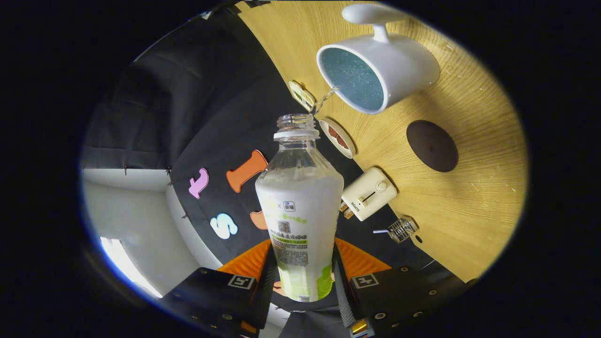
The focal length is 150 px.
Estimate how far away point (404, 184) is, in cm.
31.9
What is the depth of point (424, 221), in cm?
30.7
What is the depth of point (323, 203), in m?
0.088
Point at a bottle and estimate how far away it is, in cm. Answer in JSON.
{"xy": [299, 186], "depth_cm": 8.3}
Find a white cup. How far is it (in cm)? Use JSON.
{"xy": [382, 82], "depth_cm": 6.0}
